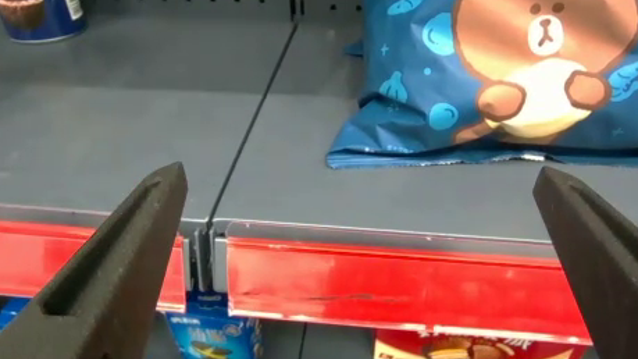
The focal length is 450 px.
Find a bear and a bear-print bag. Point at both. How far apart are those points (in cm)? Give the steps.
Bear: at (548, 6), depth: about 21.7 cm
Bear-print bag: at (523, 31), depth: about 22.3 cm
Gap in the image plane: about 1.4 cm
Depth gap = 22.3 - 21.7 = 0.6 cm
Distance = sqrt(gap in the image plane^2 + depth gap^2) = sqrt(1.4^2 + 0.6^2) = 1.5 cm
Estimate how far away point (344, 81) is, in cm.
34.3
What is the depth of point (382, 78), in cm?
25.0
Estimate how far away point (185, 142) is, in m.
0.280
